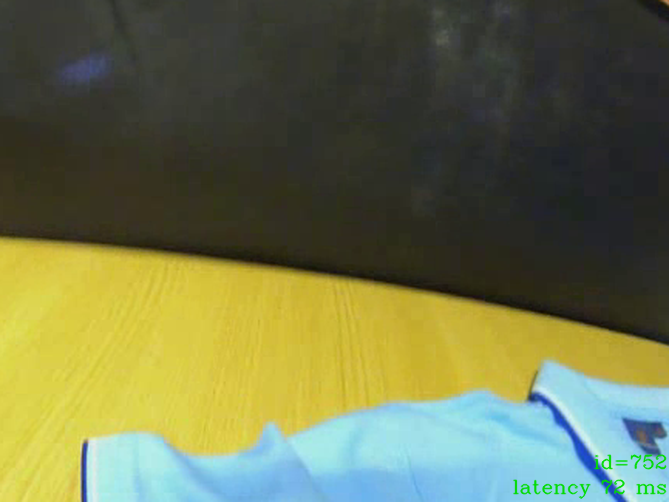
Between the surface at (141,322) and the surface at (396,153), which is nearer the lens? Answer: The surface at (141,322).
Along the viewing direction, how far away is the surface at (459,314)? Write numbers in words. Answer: Twelve inches.
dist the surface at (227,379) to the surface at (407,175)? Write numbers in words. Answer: Seven inches.
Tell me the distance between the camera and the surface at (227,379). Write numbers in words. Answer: Eight inches.
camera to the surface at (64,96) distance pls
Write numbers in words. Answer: Ten inches.
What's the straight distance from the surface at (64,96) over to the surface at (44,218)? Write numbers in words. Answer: Four inches.
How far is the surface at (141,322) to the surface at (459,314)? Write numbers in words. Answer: Seven inches.
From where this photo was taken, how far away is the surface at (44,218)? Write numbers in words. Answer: Eleven inches.
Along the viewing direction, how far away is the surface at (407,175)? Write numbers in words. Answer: Eleven inches.
